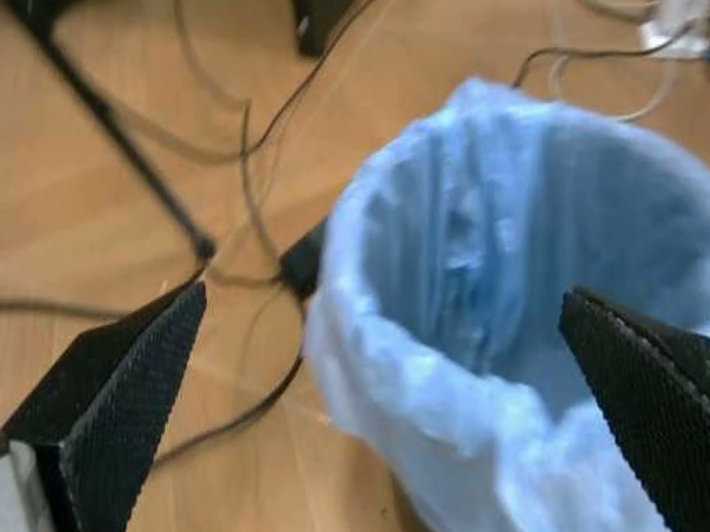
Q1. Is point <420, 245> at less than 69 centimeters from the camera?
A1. yes

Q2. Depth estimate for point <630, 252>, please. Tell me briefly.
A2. Around 32.4 centimeters.

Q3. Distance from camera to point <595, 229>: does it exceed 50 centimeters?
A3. no

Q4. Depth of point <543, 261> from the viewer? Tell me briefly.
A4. Looks like 38.4 centimeters.

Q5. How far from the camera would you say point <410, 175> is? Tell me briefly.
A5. The camera is 34.1 centimeters from point <410, 175>.

